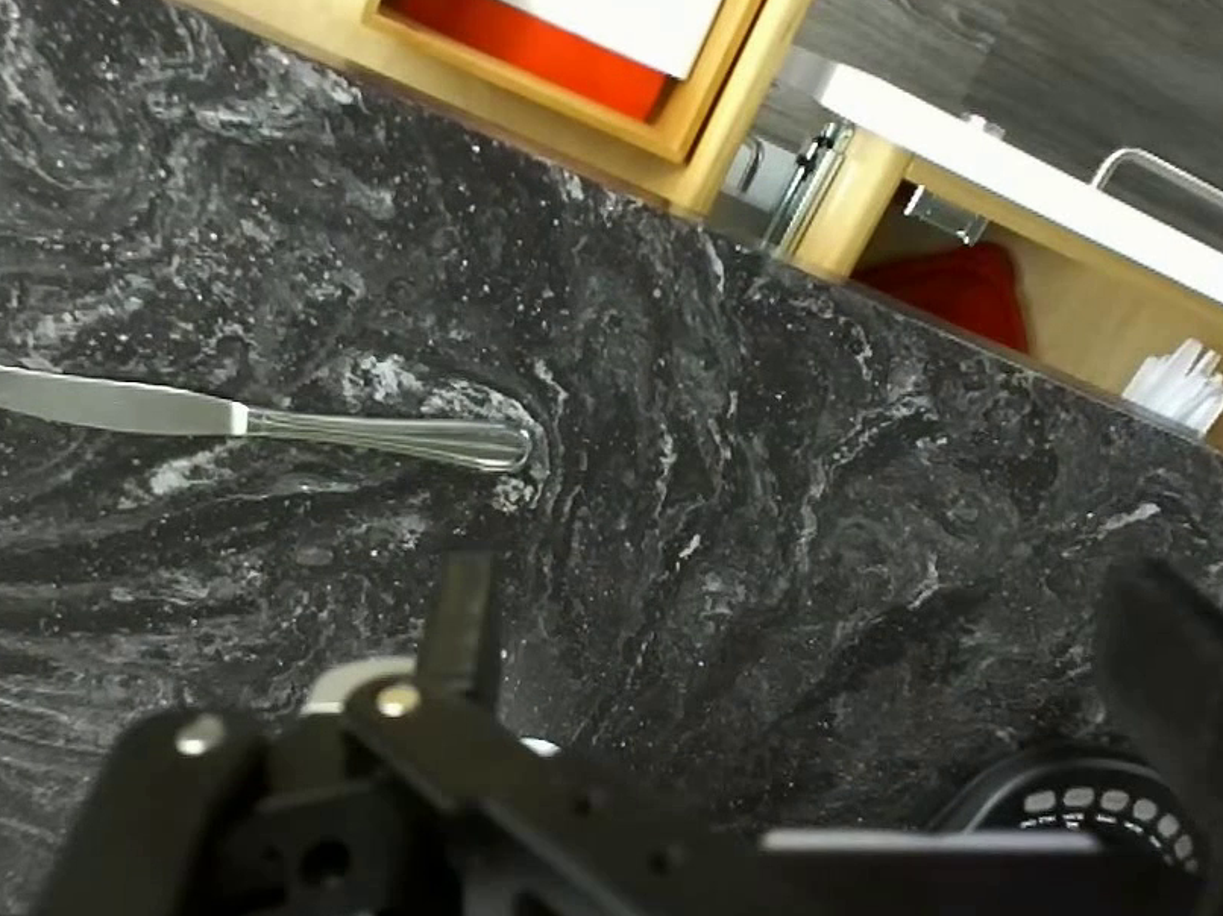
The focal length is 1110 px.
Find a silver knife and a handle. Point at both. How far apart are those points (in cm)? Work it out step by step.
Silver knife: at (97, 402), depth ≈ 42.1 cm
Handle: at (483, 445), depth ≈ 45.1 cm
Difference across the image ≈ 14.3 cm
Depth difference = 45.1 − 42.1 = 3.0 cm
Total distance = √(difference across the image² + depth difference²) = √(14.3² + 3.0²) = 14.6 cm
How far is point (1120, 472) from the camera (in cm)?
50.7
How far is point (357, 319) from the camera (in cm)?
42.3
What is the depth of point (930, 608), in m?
0.529
